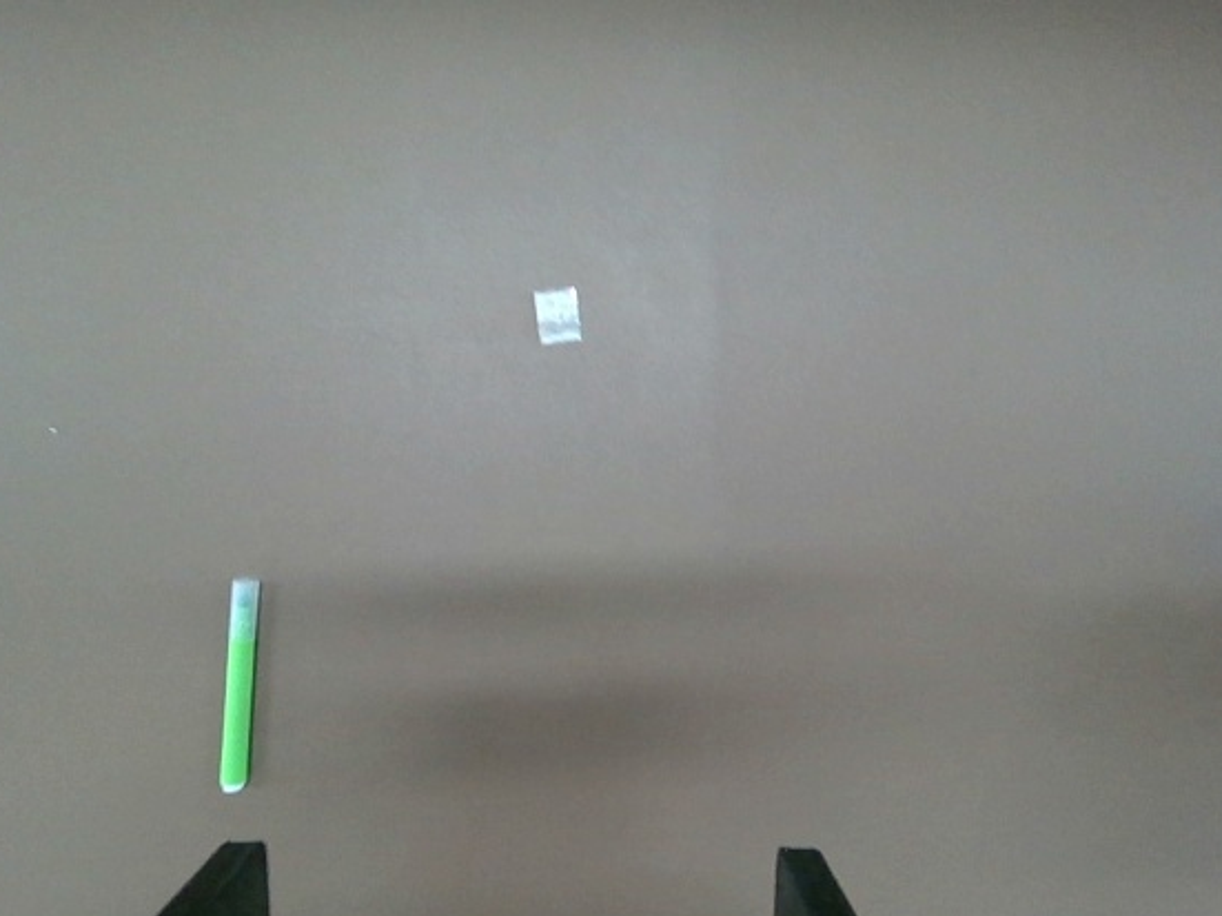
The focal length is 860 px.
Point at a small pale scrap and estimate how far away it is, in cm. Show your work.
Location: (559, 322)
Edge pixels: (555, 289), (560, 342)
Span in the image = √((560 - 555)² + (342 - 289)²) = 53 px
Physical span ≈ 3.0 cm
Depth = focal length · physical span / span in the image = 860 · 3.0 / 53 = 48.7 cm
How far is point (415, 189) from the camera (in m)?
0.49
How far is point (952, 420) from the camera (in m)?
0.51
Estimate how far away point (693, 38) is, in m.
0.48
